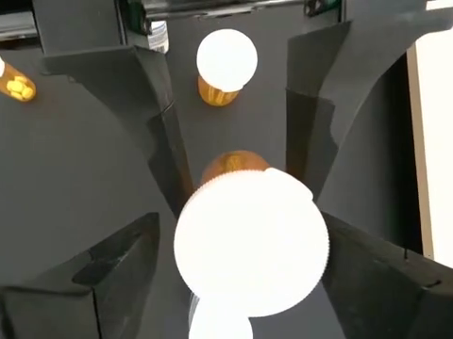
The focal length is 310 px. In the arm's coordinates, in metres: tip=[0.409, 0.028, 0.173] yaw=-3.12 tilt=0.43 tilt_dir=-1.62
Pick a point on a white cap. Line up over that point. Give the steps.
White cap: pixel (251, 239)
Spot straight below the gripper: (232, 222)
Error right in the image ~ 0.003 m
Error up in the image ~ -0.003 m
Image right, in the arm's axes = (cos(yaw), sin(yaw)) = (cos(-3.12), sin(-3.12)) = (-1.000, -0.022)
Image up, in the arm's axes = (-sin(yaw), cos(yaw)) = (0.022, -1.000)
Move = error right * image right + error up * image up = 0.003 * (-1.000, -0.022) + (-0.003) * (0.022, -1.000) = (-0.003, 0.003) m
Target = tip + move = (0.409, 0.028) + (-0.003, 0.003) = (0.406, 0.031) m
Length of the move = sqrt((-0.003)**2 + 0.003**2) = 0.004 m
Lined up before moving (within 0.02 m)? 0.004 < 0.02, so yes
